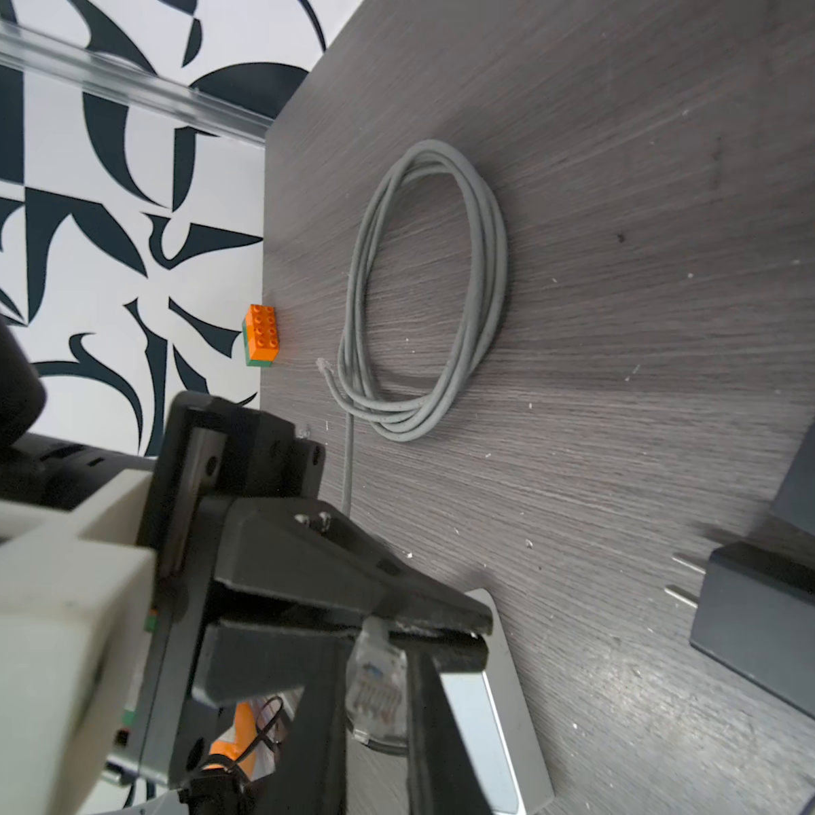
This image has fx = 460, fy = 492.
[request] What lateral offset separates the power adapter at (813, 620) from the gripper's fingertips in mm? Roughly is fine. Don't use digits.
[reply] Right by one hundred twenty-three millimetres.
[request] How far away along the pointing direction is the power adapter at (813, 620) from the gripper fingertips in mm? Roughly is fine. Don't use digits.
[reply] Twenty-nine millimetres.
